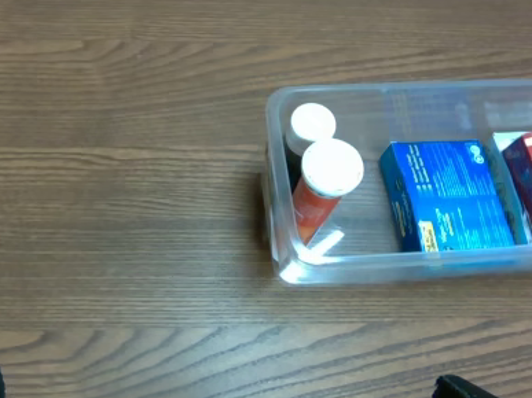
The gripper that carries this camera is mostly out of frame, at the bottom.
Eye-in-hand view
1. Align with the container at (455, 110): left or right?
right
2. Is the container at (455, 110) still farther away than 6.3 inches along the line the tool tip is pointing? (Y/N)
Y
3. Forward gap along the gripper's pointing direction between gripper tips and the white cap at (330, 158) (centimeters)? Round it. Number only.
17
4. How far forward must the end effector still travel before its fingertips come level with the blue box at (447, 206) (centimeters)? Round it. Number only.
26
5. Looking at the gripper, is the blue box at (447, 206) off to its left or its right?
right
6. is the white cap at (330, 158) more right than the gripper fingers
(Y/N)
Y
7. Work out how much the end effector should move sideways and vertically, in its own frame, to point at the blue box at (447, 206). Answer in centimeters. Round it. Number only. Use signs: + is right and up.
(19, -7)
